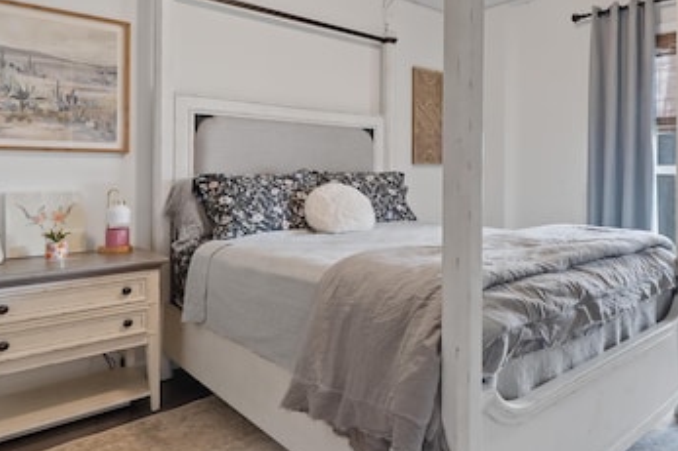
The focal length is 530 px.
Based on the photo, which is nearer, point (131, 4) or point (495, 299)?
point (495, 299)

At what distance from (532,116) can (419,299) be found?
9.80ft

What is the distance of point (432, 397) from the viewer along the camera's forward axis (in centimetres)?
126

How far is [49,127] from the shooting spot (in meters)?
2.75

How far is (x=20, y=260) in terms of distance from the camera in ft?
8.58

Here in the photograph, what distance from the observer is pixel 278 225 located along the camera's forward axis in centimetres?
288

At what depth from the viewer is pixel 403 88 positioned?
12.7 feet

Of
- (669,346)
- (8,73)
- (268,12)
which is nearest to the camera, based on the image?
(669,346)

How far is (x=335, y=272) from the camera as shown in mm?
1680

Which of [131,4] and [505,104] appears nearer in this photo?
[131,4]

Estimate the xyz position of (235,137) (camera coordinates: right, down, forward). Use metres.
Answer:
(-0.55, -0.52, 3.16)

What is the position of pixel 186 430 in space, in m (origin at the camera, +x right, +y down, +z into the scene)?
(-0.59, 0.84, 2.47)

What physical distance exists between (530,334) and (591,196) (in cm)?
230

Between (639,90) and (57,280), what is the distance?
10.5 feet

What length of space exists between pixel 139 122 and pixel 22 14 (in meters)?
0.66

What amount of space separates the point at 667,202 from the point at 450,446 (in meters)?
2.75

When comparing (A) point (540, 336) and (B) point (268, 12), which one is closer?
(A) point (540, 336)

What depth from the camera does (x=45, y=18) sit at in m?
2.68

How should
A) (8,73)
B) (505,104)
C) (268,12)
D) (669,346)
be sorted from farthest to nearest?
(505,104) > (268,12) > (8,73) > (669,346)

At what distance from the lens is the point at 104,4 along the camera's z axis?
282 cm

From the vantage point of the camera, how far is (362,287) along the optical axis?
1.55 metres

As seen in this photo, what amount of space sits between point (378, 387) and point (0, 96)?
2.22m

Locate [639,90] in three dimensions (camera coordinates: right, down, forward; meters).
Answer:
(1.92, -0.86, 2.99)
